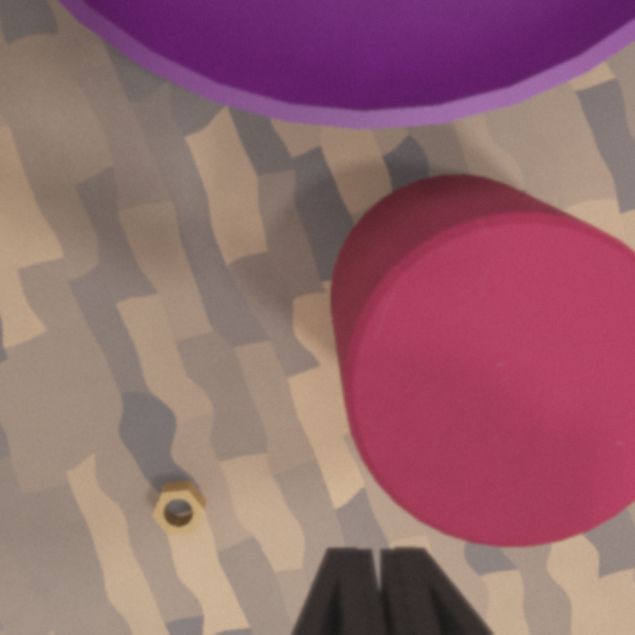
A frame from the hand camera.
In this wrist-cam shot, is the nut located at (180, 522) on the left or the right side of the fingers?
That's left.
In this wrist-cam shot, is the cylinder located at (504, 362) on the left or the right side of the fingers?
That's right.
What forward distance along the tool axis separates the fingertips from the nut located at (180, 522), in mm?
Approx. 80 mm.
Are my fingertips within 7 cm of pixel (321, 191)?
nope
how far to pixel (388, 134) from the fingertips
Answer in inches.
roughly 3.8 in
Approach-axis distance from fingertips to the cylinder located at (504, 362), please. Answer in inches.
0.8 in ahead.
